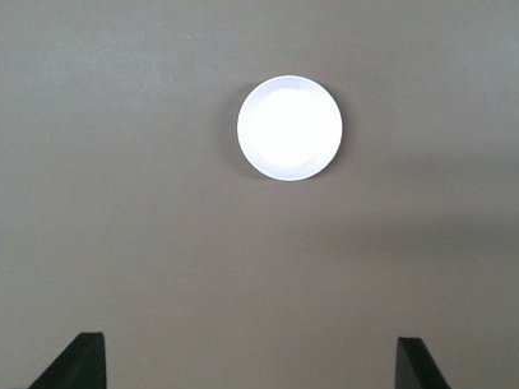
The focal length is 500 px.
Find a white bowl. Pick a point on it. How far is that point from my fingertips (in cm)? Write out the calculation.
Where the fingertips would meet: pixel (252, 365), depth: about 16.4 cm
White bowl: pixel (291, 128), depth: about 59.9 cm
Forward = object depth - fingertip depth = 59.9 - 16.4 = 43.5 cm
Right of the fingertips: about 2.0 cm
Down from the fingertips: about -12.4 cm
Straight-line distance = sqrt(forward^2 + right^2 + down^2) = sqrt(43.5^2 + 2.0^2 + (-12.4)^2) = 45.3 cm
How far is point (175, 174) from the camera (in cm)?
61.6
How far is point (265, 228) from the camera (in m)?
0.624
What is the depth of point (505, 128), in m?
0.603
